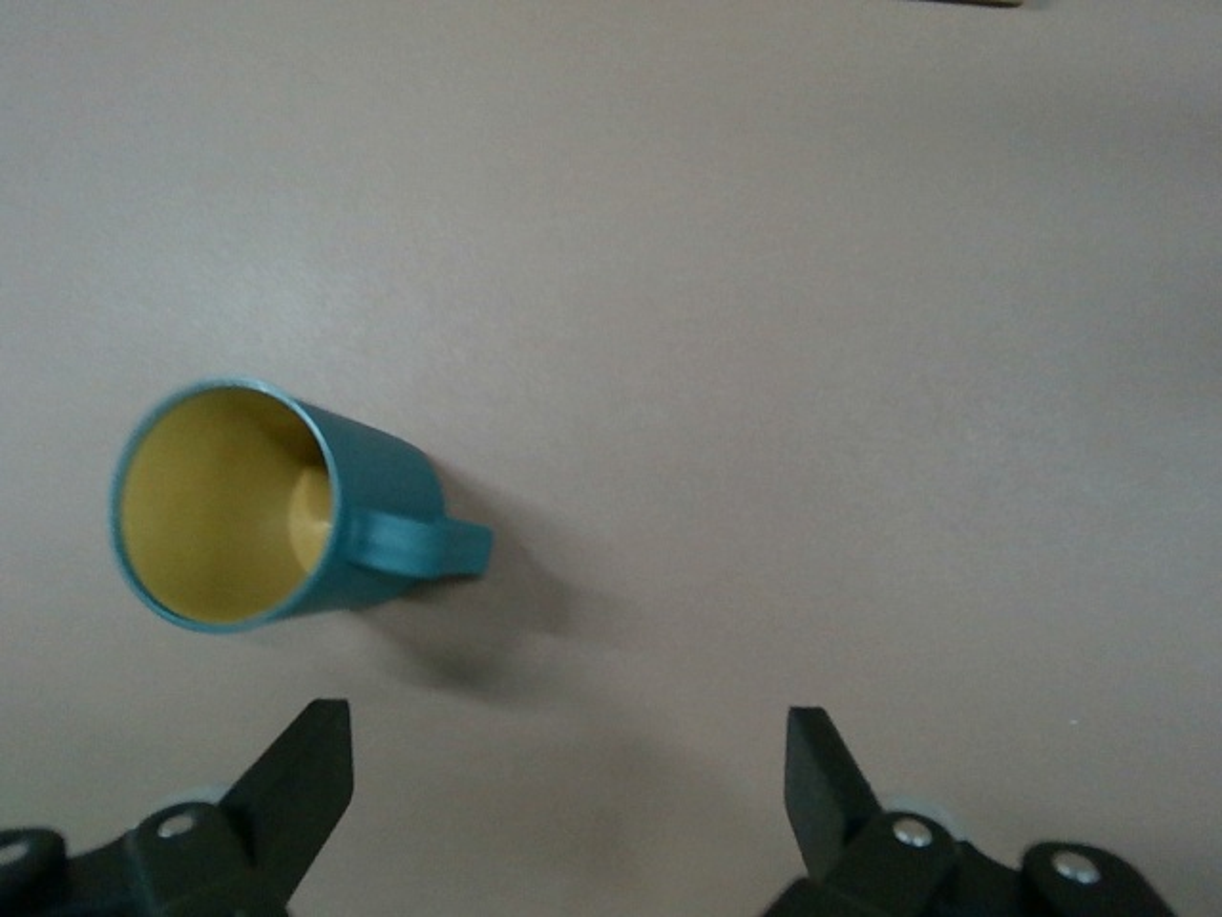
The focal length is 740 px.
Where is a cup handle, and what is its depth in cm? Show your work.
Pixel: (401, 545)
Edges: (418, 578), (422, 521)
Apparent size = sqrt((422 - 418)^2 + (578 - 521)^2) = 57 px
Actual size: about 1.9 cm
Depth = focal length * actual size / apparent size = 740 * 1.9 / 57 = 24.7 cm
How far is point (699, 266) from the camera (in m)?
0.32
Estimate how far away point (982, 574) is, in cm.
28.4
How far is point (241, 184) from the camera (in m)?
0.36
